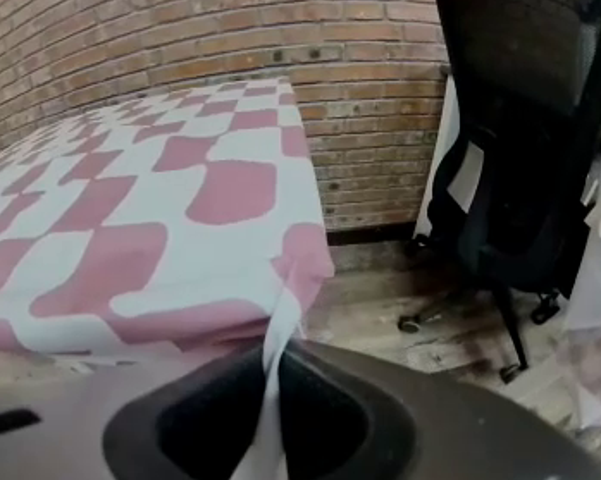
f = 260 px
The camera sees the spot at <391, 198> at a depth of 1075 millimeters.
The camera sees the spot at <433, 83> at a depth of 755 millimeters.
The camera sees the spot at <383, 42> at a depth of 661 millimeters.
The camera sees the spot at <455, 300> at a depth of 980 millimeters.
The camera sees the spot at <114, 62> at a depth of 597 millimeters.
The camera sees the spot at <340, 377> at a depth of 78 millimeters.
